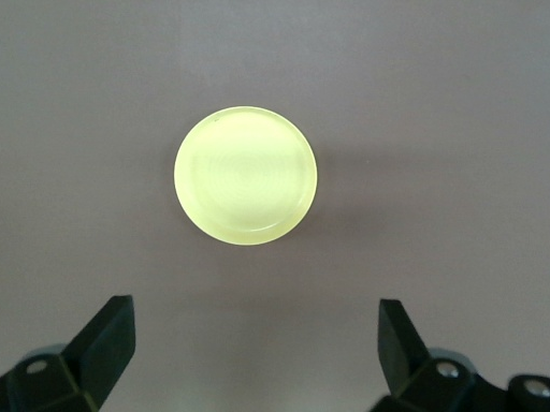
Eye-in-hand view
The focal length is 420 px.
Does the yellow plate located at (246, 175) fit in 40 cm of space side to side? yes
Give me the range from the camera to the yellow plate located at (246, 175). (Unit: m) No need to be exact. around 0.56 m
